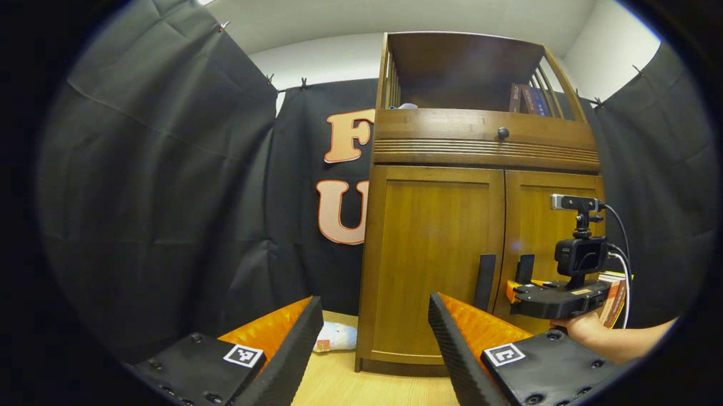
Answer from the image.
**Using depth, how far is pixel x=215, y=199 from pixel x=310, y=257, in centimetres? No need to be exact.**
Roughly 55 centimetres in a straight line.

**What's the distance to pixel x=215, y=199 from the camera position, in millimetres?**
Depth: 836 millimetres.

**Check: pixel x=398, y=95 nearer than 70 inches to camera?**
Yes.

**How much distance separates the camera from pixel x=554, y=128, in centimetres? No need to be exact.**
It's roughly 38 centimetres from the lens.

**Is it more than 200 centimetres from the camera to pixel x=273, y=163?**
No.

